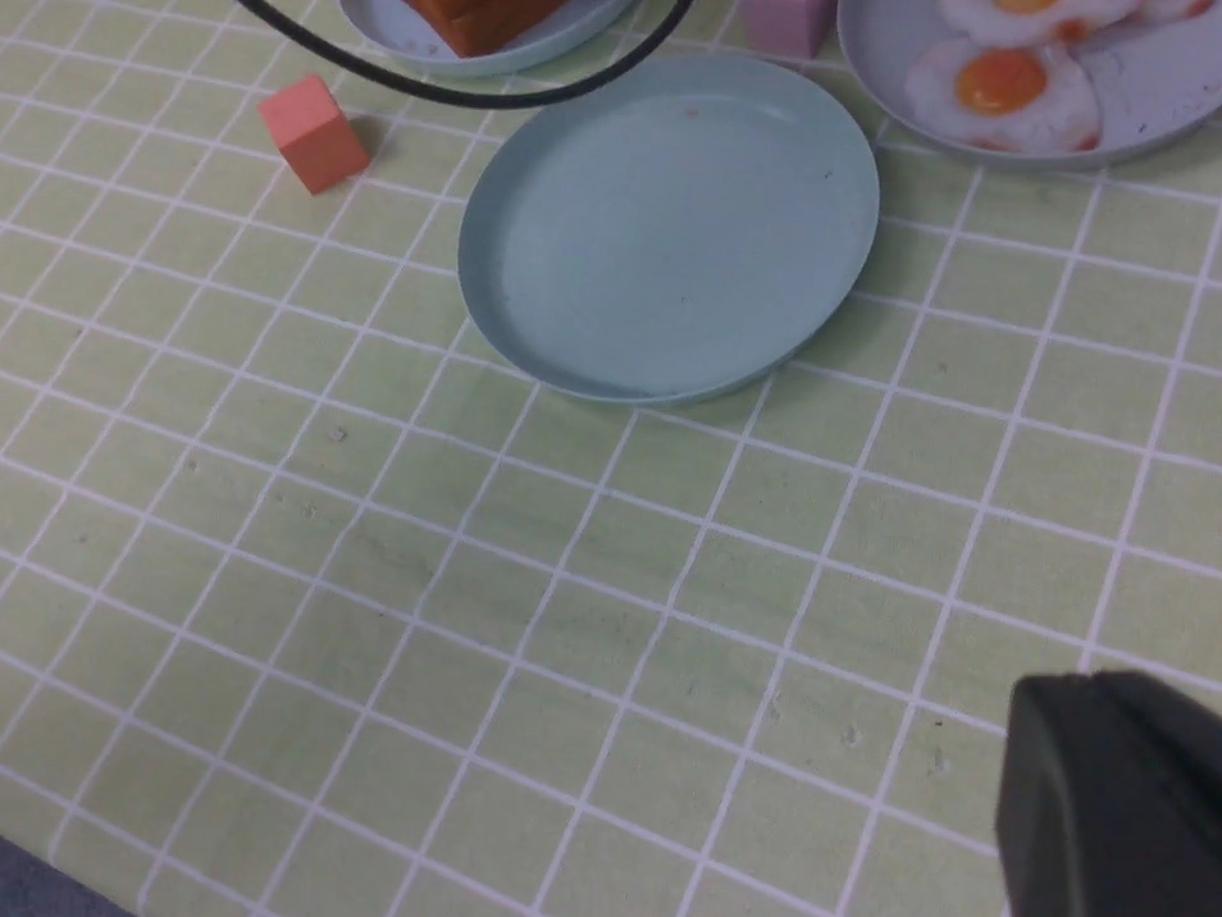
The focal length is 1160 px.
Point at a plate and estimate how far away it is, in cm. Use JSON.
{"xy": [665, 238], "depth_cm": 52.6}
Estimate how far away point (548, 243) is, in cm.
54.2
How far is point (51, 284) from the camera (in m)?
0.62
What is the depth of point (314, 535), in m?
0.51
